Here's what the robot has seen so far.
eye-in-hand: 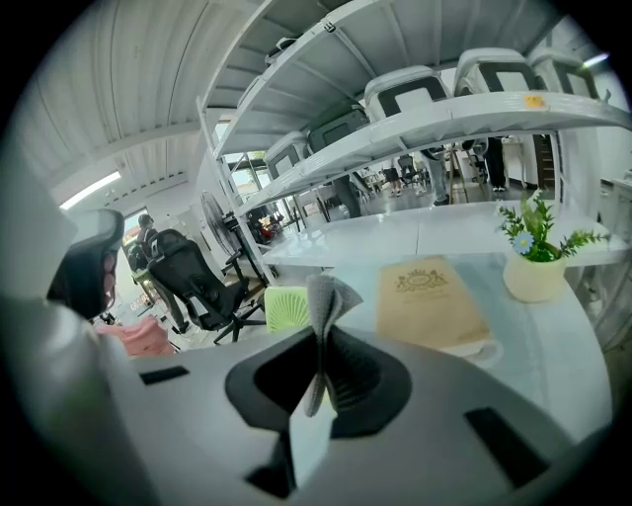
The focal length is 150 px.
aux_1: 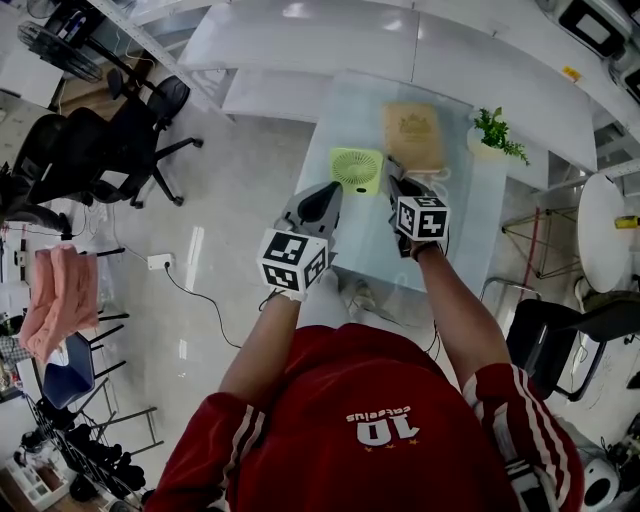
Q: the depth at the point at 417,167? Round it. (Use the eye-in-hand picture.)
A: About 385cm
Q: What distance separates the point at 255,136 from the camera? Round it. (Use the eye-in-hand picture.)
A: About 79cm
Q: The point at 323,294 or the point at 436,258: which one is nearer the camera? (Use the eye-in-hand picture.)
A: The point at 323,294
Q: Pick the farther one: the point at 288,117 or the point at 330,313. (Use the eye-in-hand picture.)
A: The point at 288,117
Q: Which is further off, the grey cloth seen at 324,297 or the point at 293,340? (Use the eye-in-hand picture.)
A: The grey cloth seen at 324,297
